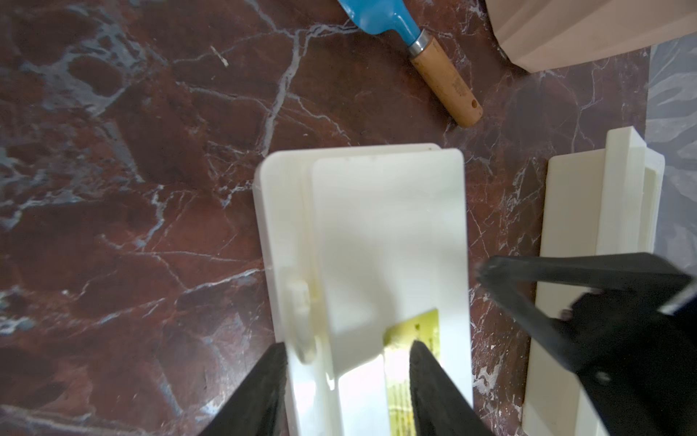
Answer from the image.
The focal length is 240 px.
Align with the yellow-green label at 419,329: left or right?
Going by the photo, right.
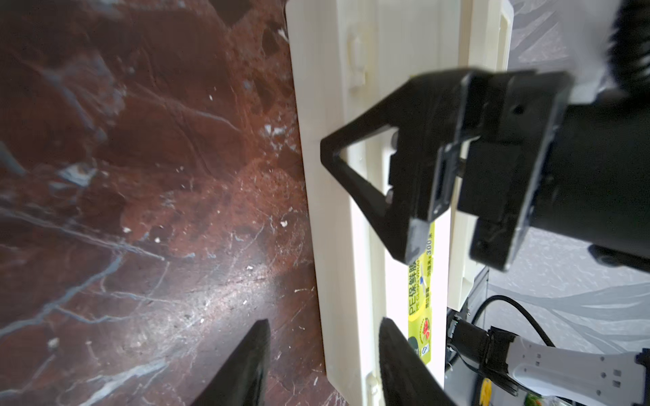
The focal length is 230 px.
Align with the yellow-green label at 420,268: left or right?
Going by the photo, right.
